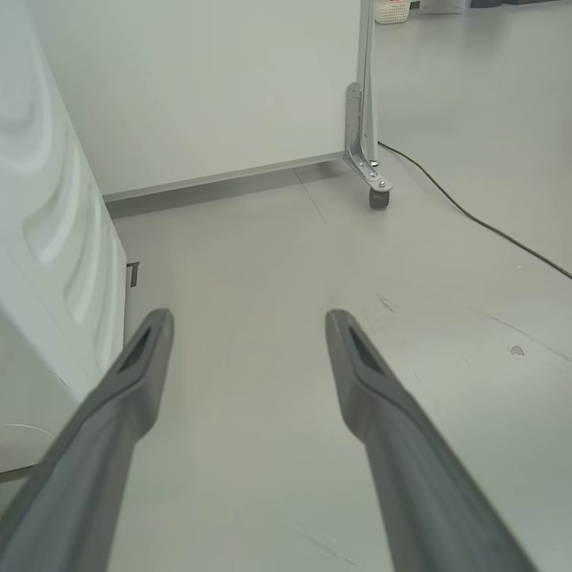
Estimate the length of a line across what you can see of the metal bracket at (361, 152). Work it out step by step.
Physical size ≈ 19.8 cm
Edge pixels: (346, 99), (373, 190)
Size in pixels = √((373 − 346)² + (190 − 99)²) = 95 px
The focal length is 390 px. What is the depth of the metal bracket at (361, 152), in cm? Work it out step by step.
Depth = focal length × physical size / size in pixels = 390 × 19.8 / 95 = 81.3 cm
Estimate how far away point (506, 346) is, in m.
0.525
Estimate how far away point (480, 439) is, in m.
0.444
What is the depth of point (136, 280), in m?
0.745
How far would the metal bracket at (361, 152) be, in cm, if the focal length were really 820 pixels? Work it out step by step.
Depth = focal length × physical size / size in pixels = 820 × 19.8 / 95 = 170.9 cm
